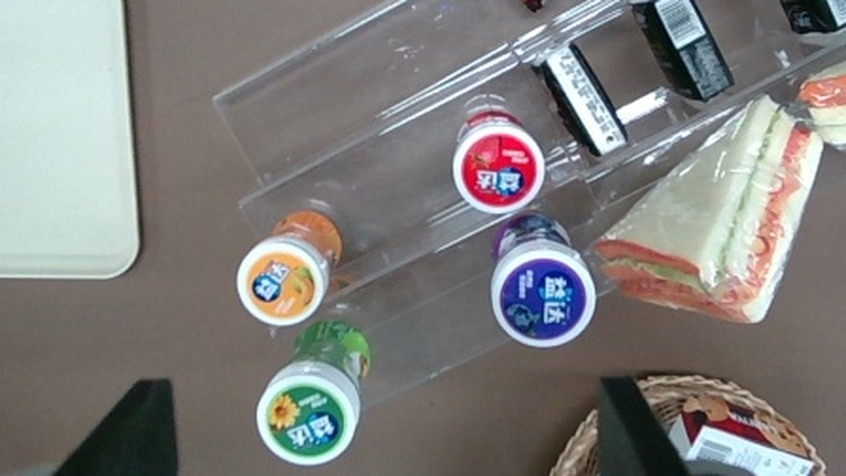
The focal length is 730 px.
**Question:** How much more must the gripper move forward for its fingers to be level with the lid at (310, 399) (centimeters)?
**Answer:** Approx. 23.1 centimetres

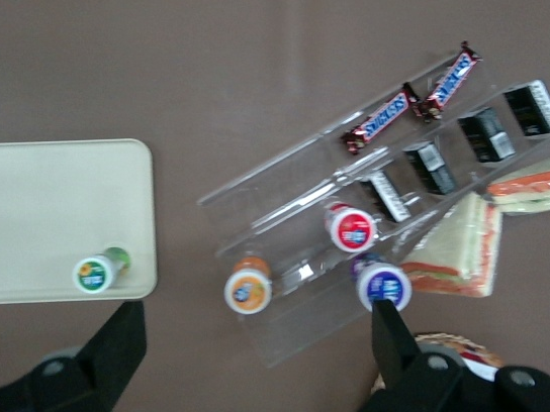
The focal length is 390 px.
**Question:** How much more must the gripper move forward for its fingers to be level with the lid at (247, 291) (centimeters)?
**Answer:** Approx. 31.7 centimetres

